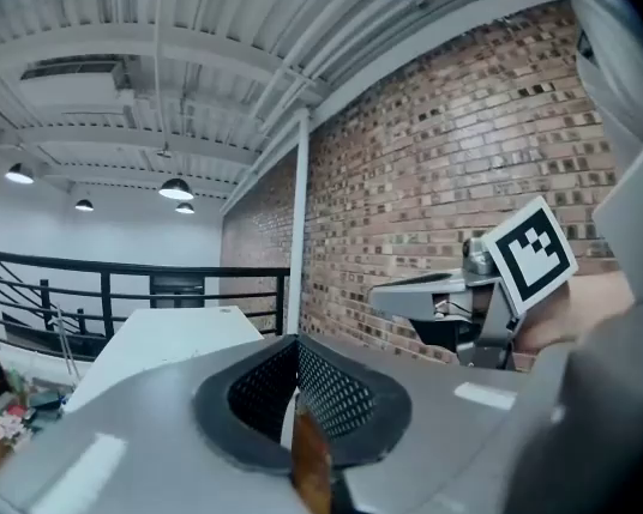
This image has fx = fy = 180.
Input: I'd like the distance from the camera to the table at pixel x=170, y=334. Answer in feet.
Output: ~1.9 feet
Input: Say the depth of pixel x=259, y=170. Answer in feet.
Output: ~9.6 feet
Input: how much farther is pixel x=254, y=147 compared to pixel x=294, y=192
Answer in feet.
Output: ~3.2 feet
